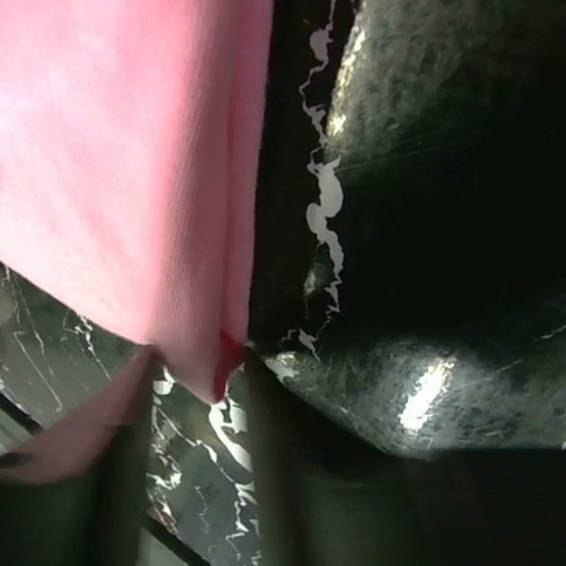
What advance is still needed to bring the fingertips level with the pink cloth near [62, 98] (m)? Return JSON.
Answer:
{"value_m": 0.010}
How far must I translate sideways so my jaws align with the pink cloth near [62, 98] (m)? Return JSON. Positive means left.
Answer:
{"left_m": 0.025}
